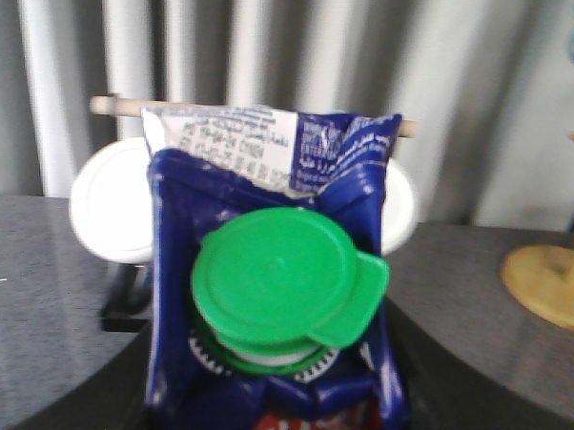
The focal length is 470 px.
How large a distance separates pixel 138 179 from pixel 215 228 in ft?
0.797

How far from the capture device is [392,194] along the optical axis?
0.307 meters

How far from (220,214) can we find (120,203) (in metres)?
0.245

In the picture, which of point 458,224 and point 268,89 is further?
point 458,224

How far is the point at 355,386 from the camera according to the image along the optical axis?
0.079 m

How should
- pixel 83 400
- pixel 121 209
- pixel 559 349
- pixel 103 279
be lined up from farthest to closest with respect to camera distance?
pixel 103 279 > pixel 559 349 > pixel 121 209 > pixel 83 400

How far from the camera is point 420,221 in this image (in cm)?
56.4

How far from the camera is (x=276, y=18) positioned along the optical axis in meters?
0.461

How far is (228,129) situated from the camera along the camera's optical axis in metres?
0.090

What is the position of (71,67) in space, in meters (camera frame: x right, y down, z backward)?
(-0.224, -0.153, -0.483)

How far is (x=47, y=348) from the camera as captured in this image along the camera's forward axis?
37.6 cm

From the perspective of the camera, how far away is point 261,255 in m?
0.079

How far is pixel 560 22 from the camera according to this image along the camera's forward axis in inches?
17.56

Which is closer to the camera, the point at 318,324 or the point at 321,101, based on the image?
the point at 318,324

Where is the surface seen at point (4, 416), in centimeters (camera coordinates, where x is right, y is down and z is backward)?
(-19.3, 13.7, -32.5)

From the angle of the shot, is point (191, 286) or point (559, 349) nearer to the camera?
point (191, 286)

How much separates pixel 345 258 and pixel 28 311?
0.412 meters

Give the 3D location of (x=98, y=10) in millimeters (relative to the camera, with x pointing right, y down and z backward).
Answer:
(-195, -212, -480)

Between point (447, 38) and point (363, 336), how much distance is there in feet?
1.432

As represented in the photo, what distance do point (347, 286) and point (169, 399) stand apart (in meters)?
0.032

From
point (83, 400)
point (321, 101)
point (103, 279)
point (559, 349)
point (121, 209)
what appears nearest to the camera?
point (83, 400)

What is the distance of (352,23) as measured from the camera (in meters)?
0.447
